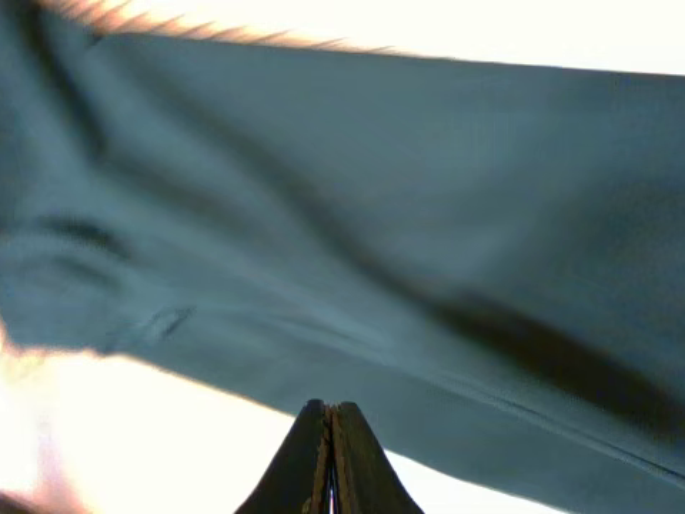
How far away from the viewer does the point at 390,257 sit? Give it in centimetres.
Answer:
around 19.9 centimetres
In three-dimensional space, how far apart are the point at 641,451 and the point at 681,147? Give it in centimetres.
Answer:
around 11.0 centimetres
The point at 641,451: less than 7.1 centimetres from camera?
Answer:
no
